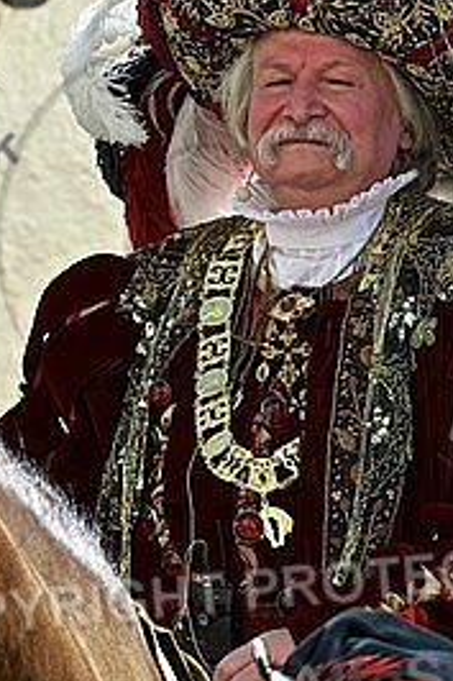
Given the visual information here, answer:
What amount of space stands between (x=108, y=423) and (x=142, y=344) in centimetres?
13

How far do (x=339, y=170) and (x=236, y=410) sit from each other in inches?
15.6

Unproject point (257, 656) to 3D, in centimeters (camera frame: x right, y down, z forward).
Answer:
(4, 41, 700)

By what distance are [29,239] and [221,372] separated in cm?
1913

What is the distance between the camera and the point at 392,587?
7.48 m

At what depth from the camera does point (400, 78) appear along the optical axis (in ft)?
26.8

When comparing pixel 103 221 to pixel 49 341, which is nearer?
pixel 49 341

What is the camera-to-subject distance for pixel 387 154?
8.12 metres

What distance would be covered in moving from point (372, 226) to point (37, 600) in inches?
67.8

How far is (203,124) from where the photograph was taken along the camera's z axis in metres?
8.64

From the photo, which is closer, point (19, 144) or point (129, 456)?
point (129, 456)

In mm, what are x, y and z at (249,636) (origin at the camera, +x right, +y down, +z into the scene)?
(33, 422, 7627)

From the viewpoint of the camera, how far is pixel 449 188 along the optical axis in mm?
8799

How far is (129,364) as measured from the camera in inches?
323

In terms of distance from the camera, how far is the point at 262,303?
26.7 ft

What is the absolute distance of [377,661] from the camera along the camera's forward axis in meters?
5.27

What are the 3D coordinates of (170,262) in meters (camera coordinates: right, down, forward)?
(-0.09, -0.12, 8.35)

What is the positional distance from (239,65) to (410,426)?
83 centimetres

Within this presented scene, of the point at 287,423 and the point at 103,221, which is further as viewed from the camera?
the point at 103,221

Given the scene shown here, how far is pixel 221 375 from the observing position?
801 centimetres

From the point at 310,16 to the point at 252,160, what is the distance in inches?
9.7
